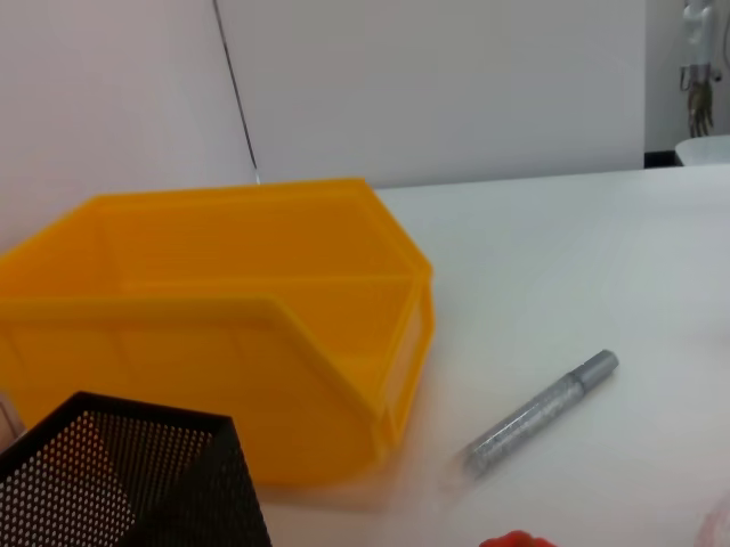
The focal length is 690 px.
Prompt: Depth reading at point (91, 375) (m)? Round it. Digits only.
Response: 0.34

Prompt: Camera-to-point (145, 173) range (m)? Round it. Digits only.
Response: 0.59

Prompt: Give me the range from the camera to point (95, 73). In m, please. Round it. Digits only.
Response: 0.53

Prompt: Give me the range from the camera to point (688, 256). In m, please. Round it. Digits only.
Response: 0.49

